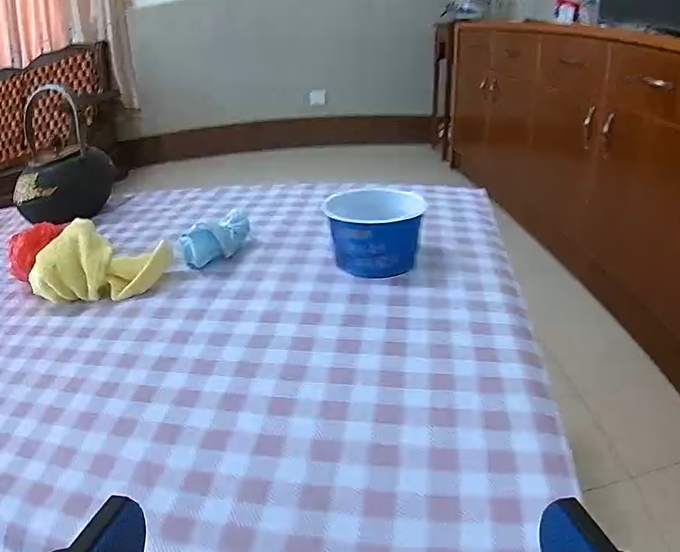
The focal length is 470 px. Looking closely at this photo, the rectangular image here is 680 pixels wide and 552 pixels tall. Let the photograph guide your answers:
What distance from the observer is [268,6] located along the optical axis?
2.313 meters

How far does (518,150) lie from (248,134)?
161.3 cm

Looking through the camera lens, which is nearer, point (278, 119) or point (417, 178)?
point (417, 178)

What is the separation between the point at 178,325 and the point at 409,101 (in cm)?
261.9

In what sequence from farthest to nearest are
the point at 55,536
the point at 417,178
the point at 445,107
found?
the point at 445,107 > the point at 417,178 > the point at 55,536

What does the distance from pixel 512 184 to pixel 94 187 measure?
4.970 ft

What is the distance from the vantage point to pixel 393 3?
235.5 centimetres

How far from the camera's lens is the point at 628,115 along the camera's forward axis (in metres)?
0.989

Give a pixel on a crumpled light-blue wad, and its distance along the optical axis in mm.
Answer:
(215, 240), 397 mm

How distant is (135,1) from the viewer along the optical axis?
7.210 feet

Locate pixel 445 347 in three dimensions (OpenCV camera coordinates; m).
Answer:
(0.067, 0.045, 0.292)

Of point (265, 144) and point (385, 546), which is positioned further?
point (265, 144)

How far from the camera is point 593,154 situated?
1.168 metres

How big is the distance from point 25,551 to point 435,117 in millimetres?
2763

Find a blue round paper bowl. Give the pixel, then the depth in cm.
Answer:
[373,233], 35.3 cm

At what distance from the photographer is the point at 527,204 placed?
159.4cm

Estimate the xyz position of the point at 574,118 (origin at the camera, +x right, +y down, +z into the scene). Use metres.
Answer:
(0.681, -0.495, 1.233)

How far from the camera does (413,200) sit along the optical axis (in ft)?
1.292

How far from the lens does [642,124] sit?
941 millimetres
